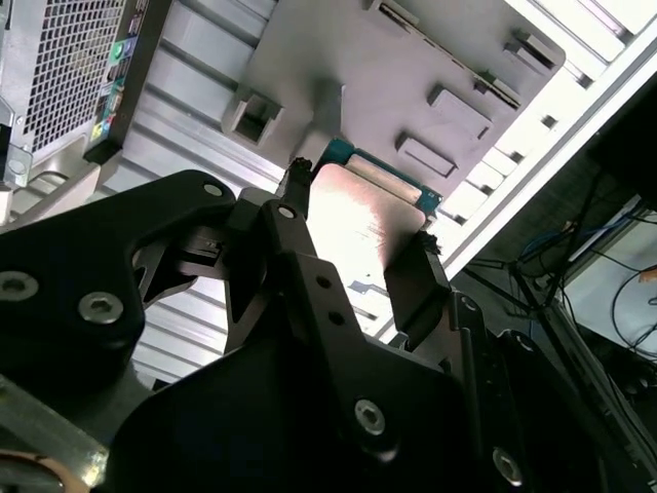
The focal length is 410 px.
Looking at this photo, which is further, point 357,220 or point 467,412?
point 357,220

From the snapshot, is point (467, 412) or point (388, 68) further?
point (388, 68)

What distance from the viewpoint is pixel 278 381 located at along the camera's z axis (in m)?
0.070

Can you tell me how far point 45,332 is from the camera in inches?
2.23

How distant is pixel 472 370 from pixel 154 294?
0.245ft

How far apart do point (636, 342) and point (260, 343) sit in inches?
73.13

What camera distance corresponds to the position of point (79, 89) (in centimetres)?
26.6

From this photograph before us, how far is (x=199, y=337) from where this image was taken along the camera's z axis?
0.522 meters

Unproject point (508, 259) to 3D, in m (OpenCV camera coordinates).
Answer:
(0.653, 0.053, 1.458)

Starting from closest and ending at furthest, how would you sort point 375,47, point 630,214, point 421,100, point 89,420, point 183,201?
point 89,420
point 183,201
point 375,47
point 421,100
point 630,214

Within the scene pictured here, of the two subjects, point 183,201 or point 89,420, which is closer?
point 89,420

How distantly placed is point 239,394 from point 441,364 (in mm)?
53

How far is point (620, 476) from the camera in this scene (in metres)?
0.080

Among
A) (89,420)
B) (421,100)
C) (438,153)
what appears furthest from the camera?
(438,153)

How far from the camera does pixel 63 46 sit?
8.75 inches

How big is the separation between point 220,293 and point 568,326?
1.026 meters

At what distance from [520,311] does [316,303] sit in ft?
5.005

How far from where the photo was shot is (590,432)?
3.44 inches

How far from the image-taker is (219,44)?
0.330 m

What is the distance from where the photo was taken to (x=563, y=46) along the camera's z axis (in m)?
0.324

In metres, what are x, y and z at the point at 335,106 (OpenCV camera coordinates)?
(0.006, -0.095, 0.281)

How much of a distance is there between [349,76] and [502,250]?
1262 mm

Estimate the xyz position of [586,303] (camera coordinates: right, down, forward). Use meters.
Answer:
(0.889, 0.202, 1.380)
